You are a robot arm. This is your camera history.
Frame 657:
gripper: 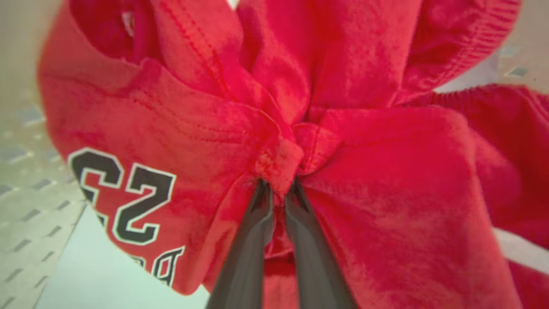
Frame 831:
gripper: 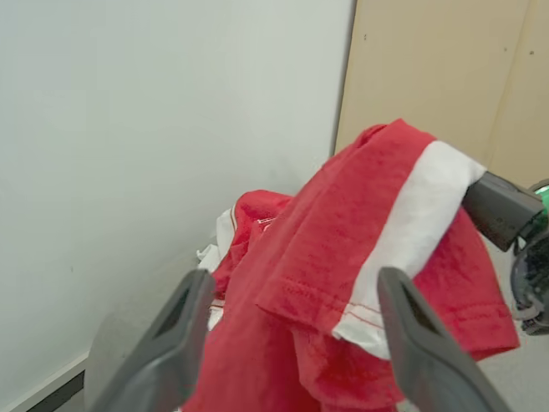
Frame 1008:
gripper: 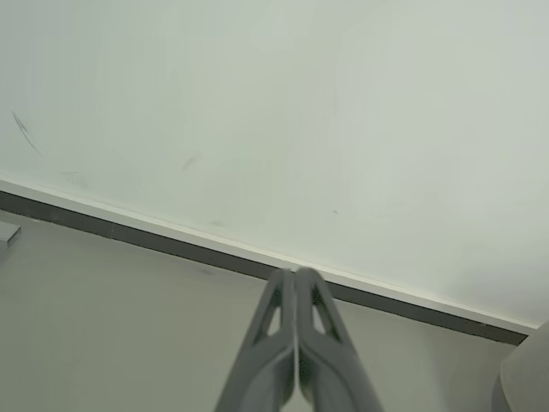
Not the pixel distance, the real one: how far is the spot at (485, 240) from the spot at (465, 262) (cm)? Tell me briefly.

approx 6.0 centimetres

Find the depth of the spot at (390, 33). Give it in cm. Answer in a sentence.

The camera is 59.0 centimetres from the spot at (390, 33).

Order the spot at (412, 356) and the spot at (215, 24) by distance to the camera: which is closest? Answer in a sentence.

That's the spot at (215, 24).

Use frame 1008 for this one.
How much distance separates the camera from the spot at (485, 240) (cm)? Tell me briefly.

75.9 centimetres, roughly.

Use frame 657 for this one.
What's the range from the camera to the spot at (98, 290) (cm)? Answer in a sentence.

I'd say 10.8 centimetres.

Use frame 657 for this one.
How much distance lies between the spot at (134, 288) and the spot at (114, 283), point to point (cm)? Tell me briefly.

Just about 1.2 centimetres.

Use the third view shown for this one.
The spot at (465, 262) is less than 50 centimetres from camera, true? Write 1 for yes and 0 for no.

0

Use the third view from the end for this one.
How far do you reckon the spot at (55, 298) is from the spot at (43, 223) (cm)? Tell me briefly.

About 4.0 centimetres, straight-line.

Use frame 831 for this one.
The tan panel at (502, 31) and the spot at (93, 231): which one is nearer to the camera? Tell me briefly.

Looks like the spot at (93, 231).

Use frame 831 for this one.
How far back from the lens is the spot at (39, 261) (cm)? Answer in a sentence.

It's 63.5 centimetres away.

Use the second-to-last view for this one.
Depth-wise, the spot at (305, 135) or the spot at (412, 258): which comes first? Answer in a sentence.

Pretty sure it's the spot at (412, 258).

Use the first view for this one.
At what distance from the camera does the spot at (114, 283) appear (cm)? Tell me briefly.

Close to 11.2 centimetres.

